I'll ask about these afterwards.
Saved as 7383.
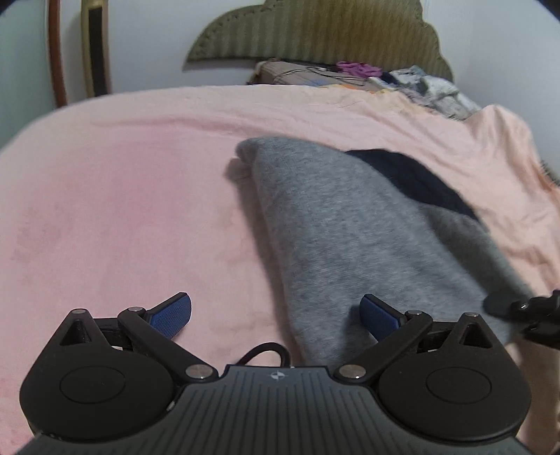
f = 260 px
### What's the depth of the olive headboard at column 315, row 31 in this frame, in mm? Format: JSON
{"value_mm": 1145}

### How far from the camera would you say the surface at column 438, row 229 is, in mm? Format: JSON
{"value_mm": 206}

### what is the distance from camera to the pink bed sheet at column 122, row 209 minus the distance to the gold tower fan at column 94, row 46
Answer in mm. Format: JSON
{"value_mm": -480}

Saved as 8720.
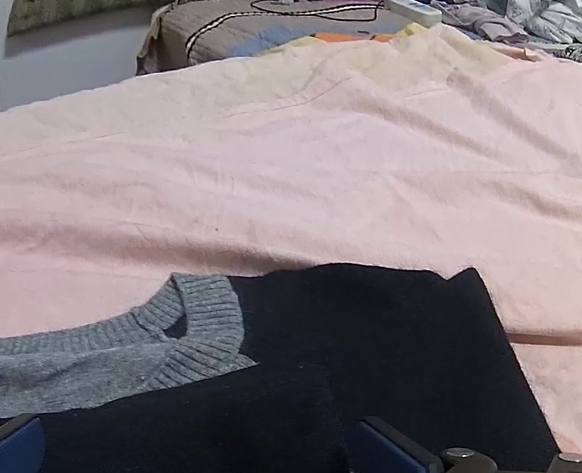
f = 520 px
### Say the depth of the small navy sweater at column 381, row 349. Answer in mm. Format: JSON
{"value_mm": 227}

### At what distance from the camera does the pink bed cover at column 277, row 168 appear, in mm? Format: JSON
{"value_mm": 378}

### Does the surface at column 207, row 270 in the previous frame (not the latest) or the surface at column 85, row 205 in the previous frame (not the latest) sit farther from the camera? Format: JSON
{"value": "surface at column 85, row 205 in the previous frame (not the latest)"}

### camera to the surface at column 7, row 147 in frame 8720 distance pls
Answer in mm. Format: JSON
{"value_mm": 437}

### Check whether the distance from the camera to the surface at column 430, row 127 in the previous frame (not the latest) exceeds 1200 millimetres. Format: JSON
{"value": false}

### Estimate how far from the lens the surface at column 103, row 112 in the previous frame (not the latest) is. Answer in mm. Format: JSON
{"value_mm": 416}

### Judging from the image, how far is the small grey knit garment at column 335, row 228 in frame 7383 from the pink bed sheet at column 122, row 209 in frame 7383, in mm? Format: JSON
{"value_mm": 201}

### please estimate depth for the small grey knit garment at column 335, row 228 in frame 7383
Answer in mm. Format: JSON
{"value_mm": 181}

